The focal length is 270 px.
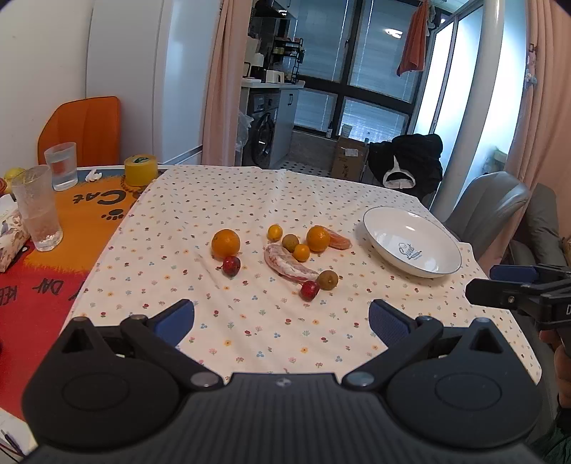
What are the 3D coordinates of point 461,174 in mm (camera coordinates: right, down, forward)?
(988, -354, 1197)

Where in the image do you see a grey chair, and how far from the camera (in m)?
(496, 207), 0.893 m

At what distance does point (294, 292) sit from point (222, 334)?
0.114 m

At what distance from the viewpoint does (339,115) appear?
8.797 ft

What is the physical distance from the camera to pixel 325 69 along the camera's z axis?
8.124ft

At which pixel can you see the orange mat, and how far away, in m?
(89,214), 0.404 m

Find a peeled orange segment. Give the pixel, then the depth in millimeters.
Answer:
[339,239], 430 millimeters

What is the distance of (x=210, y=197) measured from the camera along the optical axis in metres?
0.511

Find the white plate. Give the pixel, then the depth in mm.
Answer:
(385,221), 507 mm

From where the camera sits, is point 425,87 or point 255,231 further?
point 425,87

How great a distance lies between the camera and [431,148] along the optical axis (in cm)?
124.7

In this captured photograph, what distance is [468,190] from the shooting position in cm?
117.4

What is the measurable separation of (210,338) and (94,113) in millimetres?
1112

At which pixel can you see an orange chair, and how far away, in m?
(84, 129), 0.823 m

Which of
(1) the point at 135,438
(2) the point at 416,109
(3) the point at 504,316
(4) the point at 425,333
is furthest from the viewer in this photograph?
(2) the point at 416,109

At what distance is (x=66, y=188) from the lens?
463 mm

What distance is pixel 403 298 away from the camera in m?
0.355

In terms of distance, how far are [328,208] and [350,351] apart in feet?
1.098

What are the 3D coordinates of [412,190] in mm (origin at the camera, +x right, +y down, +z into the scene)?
(691, -260, 1285)

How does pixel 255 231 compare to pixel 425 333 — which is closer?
pixel 425 333

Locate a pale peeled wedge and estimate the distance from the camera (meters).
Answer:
(287, 266), 0.353 meters

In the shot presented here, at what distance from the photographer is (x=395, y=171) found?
128.4 cm

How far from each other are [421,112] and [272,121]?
1450 millimetres
